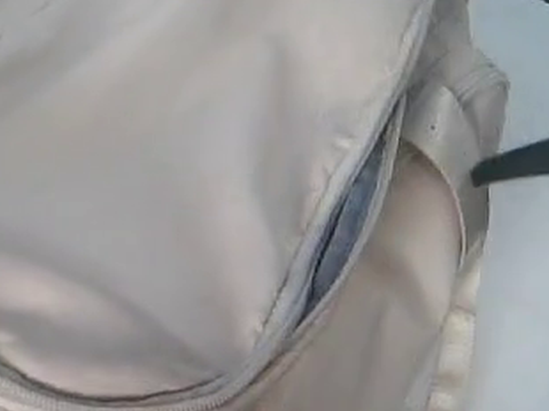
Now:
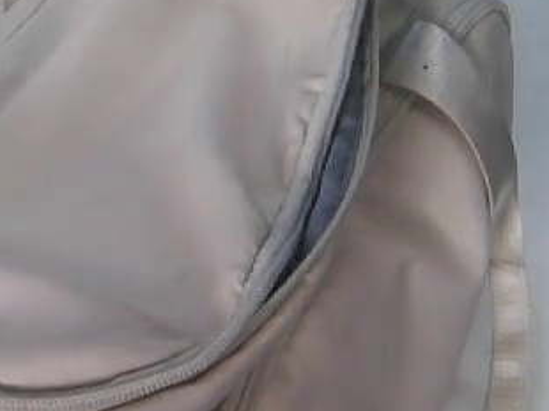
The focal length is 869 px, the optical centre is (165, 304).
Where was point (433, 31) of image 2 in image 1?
[444, 93]
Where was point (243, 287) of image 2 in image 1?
[263, 328]
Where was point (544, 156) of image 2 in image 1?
[501, 206]
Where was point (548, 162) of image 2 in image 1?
[503, 212]
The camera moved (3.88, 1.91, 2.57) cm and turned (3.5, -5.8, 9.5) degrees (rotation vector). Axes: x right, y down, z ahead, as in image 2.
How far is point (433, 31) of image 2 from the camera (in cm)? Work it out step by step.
Same point in image 1: (444, 93)
Lens distortion: small
Corrected for the turn = (444, 93) rotated by (-3.5, 5.8, -9.5) degrees = (503, 90)
Disparity in x = 503 − 433 = 70 px
Pixels from centre = 503 − 165 = 338 px
Depth = (focal length × move right − pixels from centre × move ahead) / disparity = (869 × 3.88 − 338 × 2.57) / 70 = (3371.72 − 868.66) / 70 = 2503.06 / 70 = 35.8 cm
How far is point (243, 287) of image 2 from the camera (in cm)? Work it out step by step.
Same point in image 1: (263, 328)
Lens distortion: small
Corrected for the turn = (263, 328) rotated by (-3.5, 5.8, -9.5) degrees = (361, 358)
Disparity in x = 361 − 243 = 118 px
Pixels from centre = 361 − 165 = 196 px
Depth = (focal length × move right − pixels from centre × move ahead) / disparity = (869 × 3.88 − 196 × 2.57) / 118 = (3371.72 − 503.72) / 118 = 2868 / 118 = 24.3 cm
